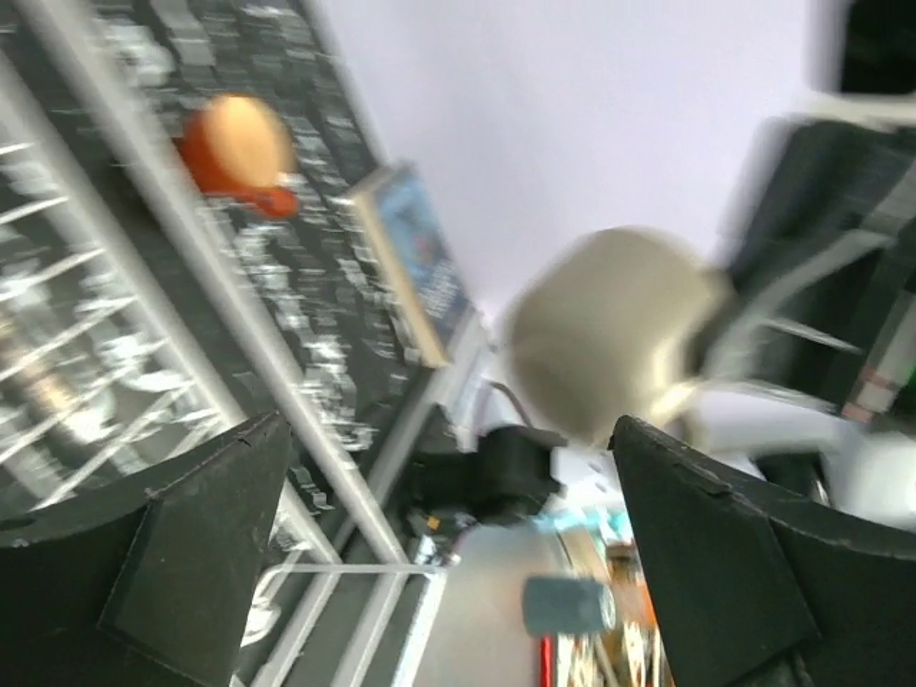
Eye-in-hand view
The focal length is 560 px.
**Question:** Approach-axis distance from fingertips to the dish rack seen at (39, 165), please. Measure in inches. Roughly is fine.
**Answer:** 7 in.

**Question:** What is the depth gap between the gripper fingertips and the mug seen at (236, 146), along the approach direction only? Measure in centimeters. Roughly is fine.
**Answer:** 24 cm.

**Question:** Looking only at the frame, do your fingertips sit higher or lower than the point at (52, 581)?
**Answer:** Higher.

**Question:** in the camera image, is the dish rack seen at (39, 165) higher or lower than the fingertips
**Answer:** Higher.

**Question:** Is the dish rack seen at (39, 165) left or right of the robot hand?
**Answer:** Left.

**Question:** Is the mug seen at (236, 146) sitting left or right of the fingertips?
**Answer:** Left.

